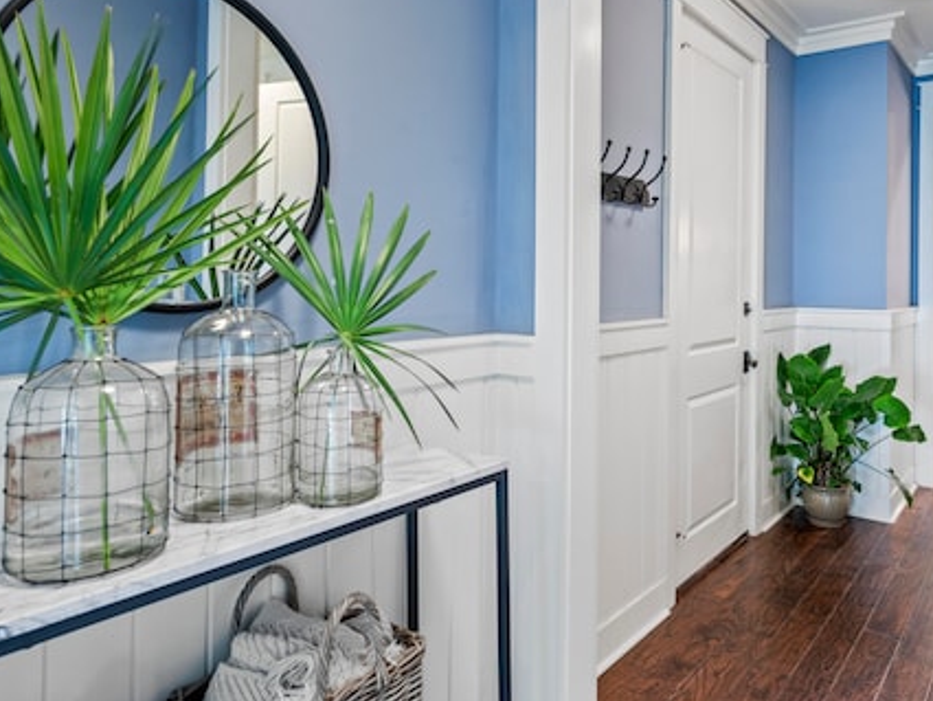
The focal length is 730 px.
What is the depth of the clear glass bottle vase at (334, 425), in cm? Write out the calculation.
Endpoints: (335, 344), (335, 508)
True size ≈ 26.0 cm
Size in the image = 508 − 344 = 164 px
Depth = focal length × true size / size in the image = 730 × 26.0 / 164 = 115.7 cm
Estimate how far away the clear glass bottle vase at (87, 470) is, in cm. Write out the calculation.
Endpoints: (90, 327), (84, 579)
True size ≈ 29.5 cm
Size in the image = √((90 − 84)² + (579 − 327)²) = 252 px
Depth = focal length × true size / size in the image = 730 × 29.5 / 252 = 85.5 cm
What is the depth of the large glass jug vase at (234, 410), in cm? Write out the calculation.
Endpoints: (237, 268), (233, 520)
True size ≈ 37.9 cm
Size in the image = √((237 − 233)² + (520 − 268)²) = 252 px
Depth = focal length × true size / size in the image = 730 × 37.9 / 252 = 109.8 cm
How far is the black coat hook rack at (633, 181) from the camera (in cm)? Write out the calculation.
Endpoints: (632, 145), (632, 208)
True size ≈ 19.9 cm
Size in the image = 208 − 145 = 63 px
Depth = focal length × true size / size in the image = 730 × 19.9 / 63 = 230.6 cm
